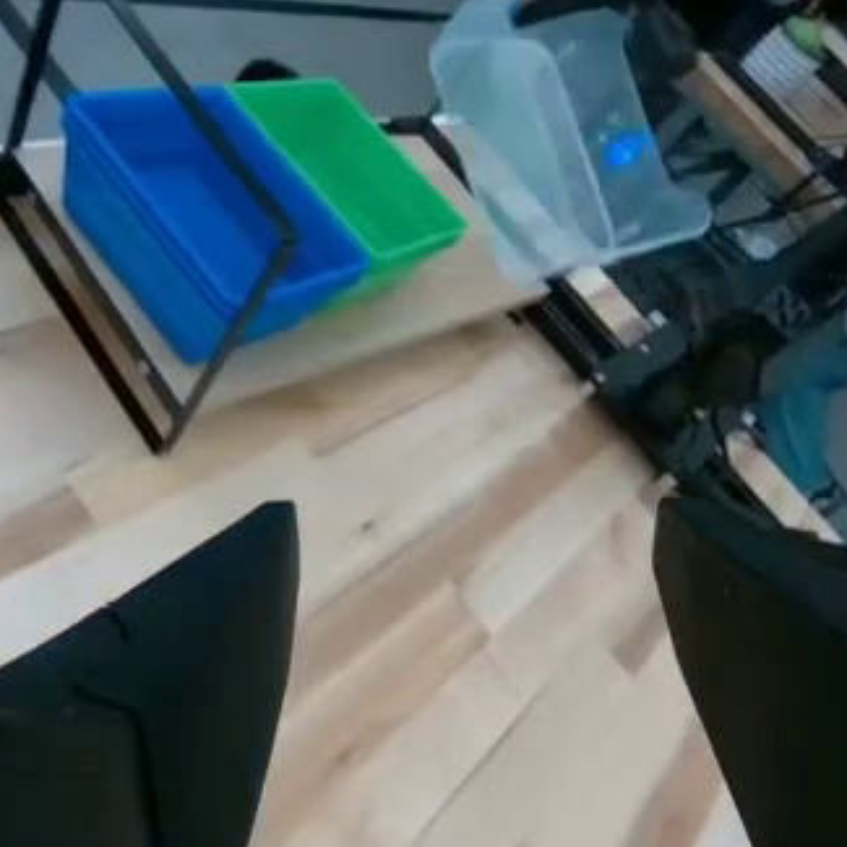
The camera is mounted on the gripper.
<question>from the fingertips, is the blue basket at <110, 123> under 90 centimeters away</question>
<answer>Yes</answer>
